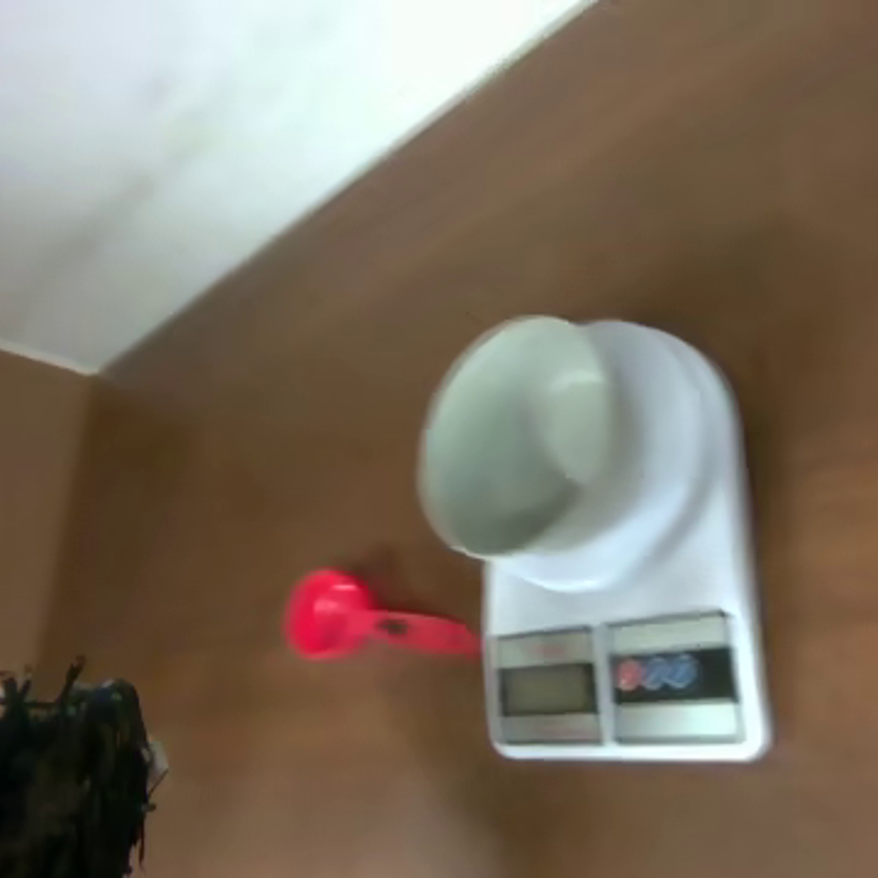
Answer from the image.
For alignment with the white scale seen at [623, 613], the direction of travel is right.
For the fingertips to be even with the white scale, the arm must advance 242 mm.
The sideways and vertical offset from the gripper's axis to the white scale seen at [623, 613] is 40 mm to the right and 165 mm down.
